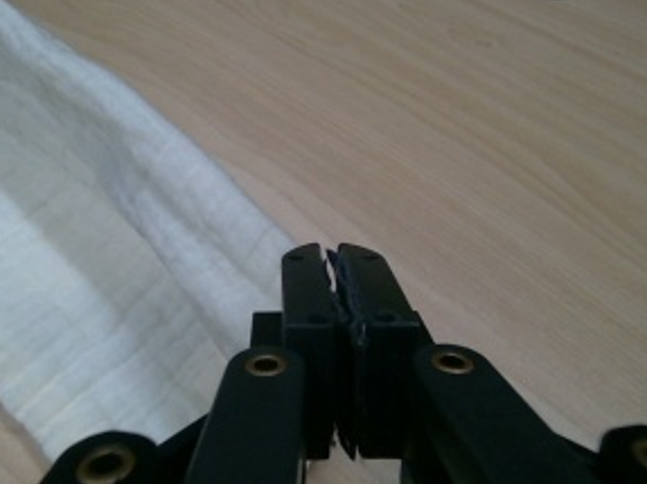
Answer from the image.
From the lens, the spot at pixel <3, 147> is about 21 centimeters away.
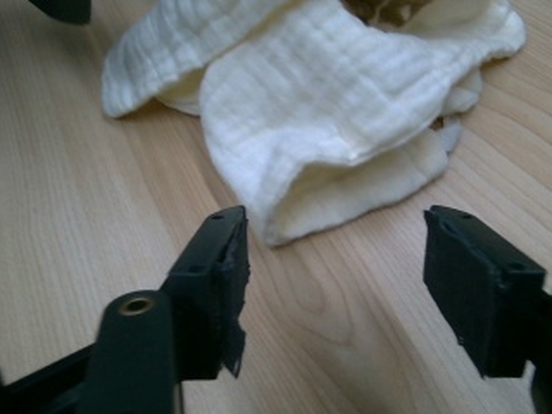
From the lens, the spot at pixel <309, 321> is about 12 centimeters away.
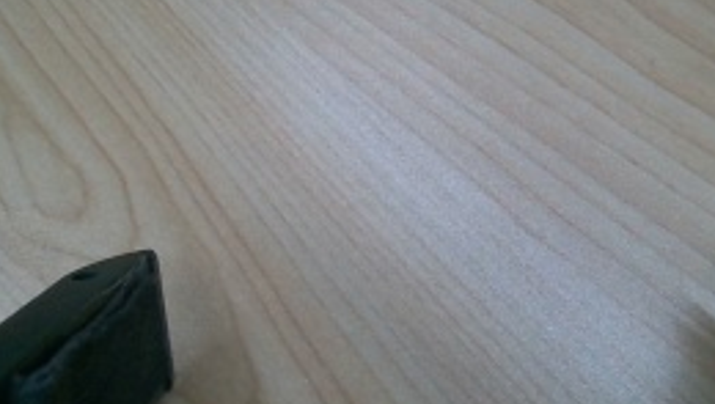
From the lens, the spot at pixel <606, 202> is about 11 centimeters away.
